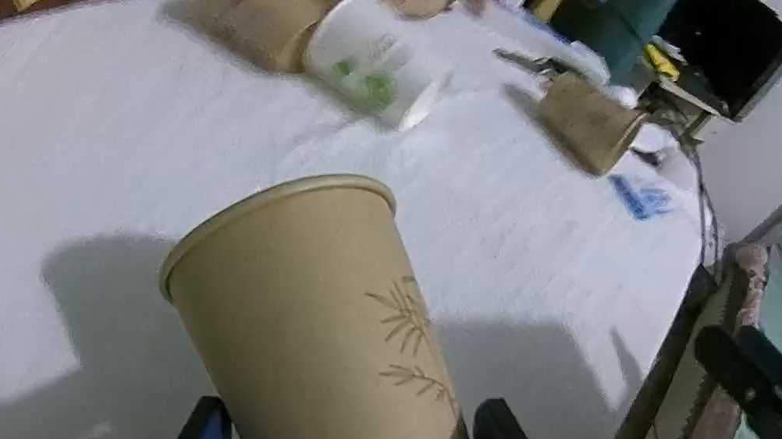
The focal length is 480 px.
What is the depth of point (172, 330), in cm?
19.2
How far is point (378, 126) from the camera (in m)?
0.318
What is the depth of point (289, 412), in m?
0.098
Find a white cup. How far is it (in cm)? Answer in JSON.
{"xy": [361, 51], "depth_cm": 28.1}
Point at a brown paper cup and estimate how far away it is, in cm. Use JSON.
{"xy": [296, 297], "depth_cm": 9.9}
